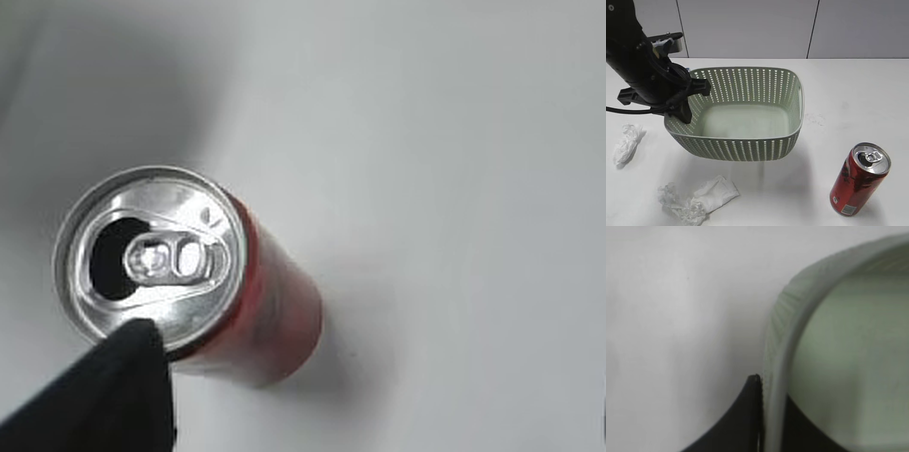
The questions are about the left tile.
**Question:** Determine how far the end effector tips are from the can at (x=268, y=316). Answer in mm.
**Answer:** 148

